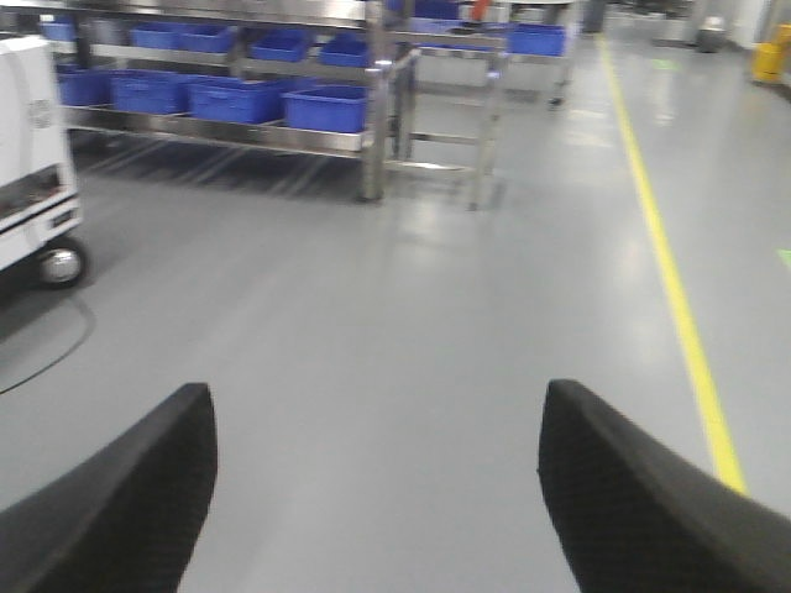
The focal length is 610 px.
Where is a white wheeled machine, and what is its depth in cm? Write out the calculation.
Pixel: (31, 159)
Endpoints: (44, 40), (44, 285)
Size in pixels = 285 - 40 = 245 px
Real size ~ 78.3 cm
Distance from the camera = focal length * real size / size in pixels = 610 * 78.3 / 245 = 195.0 cm
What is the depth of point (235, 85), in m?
2.790
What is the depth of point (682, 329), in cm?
199.5
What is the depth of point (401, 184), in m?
3.104
